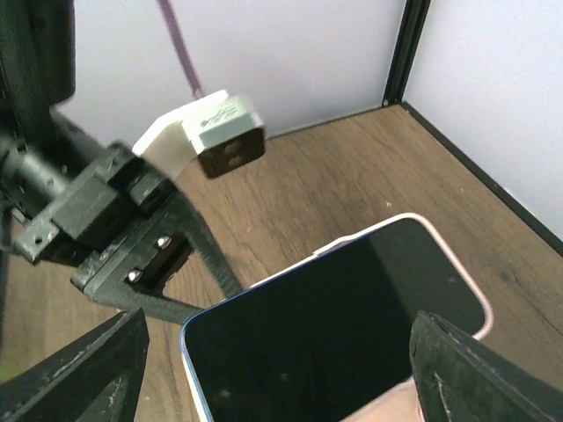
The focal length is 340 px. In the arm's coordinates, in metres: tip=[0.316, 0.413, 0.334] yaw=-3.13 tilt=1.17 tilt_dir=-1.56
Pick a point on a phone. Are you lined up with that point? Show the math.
Phone: at (310, 345)
Spot straight below the gripper: (285, 401)
Offset right in the image ≈ 0.012 m
Offset up in the image ≈ 0.024 m
Image right, in the arm's axes = (cos(yaw), sin(yaw)) = (cos(-3.13), sin(-3.13)) = (-1.000, -0.012)
Image up, in the arm's axes = (-sin(yaw), cos(yaw)) = (0.012, -1.000)
Move = offset right × image right + offset up × image up = 0.012 × (-1.000, -0.012) + 0.024 × (0.012, -1.000) = (-0.012, -0.024) m
Goal = tip + move = (0.316, 0.413) + (-0.012, -0.024) = (0.304, 0.389) m
Length of the move = √((-0.012)² + (-0.024)²) = 0.027 m
Lined up (within 0.02 m)? 0.027 ≥ 0.02, so no
